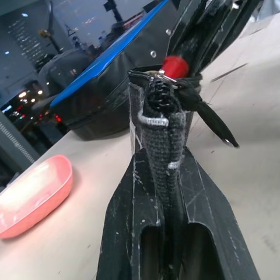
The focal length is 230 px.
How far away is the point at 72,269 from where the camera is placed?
21.7 cm

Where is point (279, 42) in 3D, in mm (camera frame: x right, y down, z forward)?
(250, -175, 409)

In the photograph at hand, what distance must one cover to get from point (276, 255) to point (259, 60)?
345 millimetres

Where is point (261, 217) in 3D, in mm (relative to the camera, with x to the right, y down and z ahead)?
(90, 57, 168)

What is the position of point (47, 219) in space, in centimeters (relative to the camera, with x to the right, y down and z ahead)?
(-12.9, 11.1, 31.8)

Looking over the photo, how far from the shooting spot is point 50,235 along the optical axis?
0.284m

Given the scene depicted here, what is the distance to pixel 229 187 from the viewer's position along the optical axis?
0.671 feet

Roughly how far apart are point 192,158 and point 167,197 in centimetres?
1.9

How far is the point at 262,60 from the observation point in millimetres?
385

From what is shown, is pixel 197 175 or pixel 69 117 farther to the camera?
pixel 69 117

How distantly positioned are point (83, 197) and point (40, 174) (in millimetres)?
123

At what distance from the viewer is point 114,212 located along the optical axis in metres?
0.062

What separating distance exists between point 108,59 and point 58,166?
0.201 meters

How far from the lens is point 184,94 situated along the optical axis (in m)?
0.076

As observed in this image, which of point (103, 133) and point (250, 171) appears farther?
point (103, 133)

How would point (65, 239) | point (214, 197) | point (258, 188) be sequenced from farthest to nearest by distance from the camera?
point (65, 239) > point (258, 188) > point (214, 197)

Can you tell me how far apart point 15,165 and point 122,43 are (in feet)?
1.990

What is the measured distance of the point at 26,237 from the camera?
306 mm

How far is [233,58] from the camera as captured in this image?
0.457 m

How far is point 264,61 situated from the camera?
14.90 inches

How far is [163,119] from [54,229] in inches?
11.22

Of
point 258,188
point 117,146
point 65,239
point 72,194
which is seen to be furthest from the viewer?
point 117,146

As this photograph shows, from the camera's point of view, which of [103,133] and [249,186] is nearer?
[249,186]
